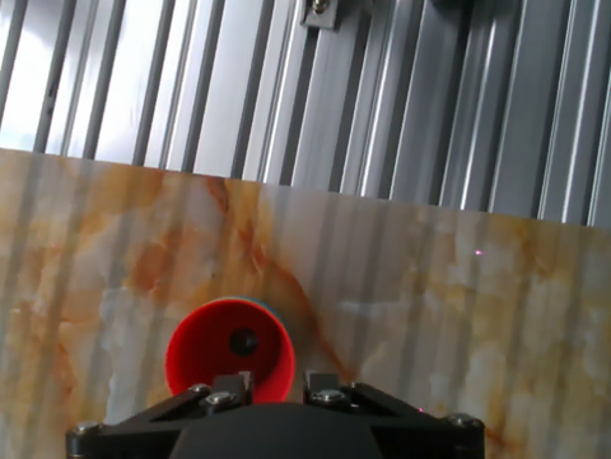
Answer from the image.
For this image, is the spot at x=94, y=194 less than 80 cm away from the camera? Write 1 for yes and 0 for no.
1
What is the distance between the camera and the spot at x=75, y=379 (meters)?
About 0.445 m
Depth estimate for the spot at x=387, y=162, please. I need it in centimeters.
About 46.1 cm
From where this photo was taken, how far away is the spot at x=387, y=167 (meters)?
About 0.461 m
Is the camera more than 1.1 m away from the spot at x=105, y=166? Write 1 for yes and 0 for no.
0
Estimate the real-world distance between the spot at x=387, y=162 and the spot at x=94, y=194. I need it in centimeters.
About 23.5 cm
